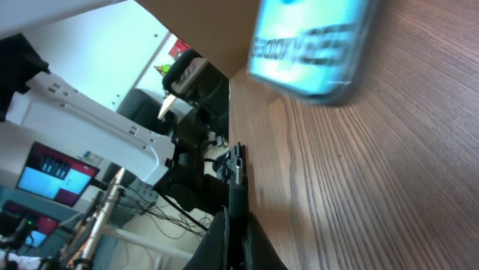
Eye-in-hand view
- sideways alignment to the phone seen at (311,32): right by 2.1 centimeters
